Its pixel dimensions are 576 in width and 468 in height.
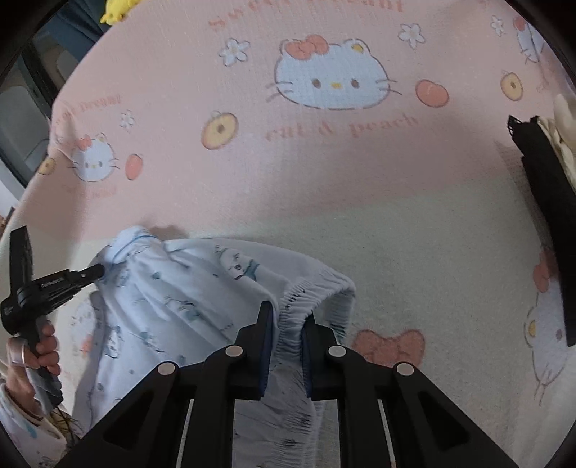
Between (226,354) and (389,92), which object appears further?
(389,92)

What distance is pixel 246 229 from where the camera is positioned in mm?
203

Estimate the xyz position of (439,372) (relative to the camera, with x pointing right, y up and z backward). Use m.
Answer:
(0.096, -0.079, -0.100)

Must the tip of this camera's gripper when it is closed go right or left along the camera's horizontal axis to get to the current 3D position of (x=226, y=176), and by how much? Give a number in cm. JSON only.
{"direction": "left", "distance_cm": 7.4}

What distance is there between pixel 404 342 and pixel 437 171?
16.2cm

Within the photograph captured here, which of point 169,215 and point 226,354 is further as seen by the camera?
point 169,215

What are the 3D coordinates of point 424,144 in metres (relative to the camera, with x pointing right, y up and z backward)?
(0.151, 0.114, -0.193)

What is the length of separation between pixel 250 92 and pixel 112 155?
396mm

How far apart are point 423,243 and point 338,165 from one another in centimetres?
11.4

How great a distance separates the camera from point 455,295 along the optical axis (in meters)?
0.120

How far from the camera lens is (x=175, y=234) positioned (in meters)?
0.236

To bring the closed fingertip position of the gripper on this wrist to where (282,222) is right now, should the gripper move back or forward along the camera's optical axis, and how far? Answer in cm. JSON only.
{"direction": "forward", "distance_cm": 6.6}

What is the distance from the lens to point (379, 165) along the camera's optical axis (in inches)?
7.68

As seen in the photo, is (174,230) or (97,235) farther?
(97,235)

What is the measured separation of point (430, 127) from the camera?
20.1 cm

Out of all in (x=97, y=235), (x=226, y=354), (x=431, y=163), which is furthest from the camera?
(x=97, y=235)

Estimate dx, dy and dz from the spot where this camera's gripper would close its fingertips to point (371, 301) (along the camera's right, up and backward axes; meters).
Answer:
(0.055, 0.000, -0.010)

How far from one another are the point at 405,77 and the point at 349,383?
358 millimetres

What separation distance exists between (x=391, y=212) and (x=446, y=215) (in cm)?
5.0

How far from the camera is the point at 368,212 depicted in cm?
17.4

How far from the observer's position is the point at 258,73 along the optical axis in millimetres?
240

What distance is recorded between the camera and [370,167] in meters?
0.197

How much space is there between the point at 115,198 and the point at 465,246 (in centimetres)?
55.8

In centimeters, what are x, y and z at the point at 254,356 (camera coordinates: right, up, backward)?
(-1.3, -4.1, -7.6)

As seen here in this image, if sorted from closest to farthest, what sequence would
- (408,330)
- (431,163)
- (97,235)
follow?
(408,330), (431,163), (97,235)

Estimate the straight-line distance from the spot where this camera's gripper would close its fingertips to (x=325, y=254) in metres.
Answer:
0.056

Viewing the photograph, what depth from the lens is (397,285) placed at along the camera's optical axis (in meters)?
0.138
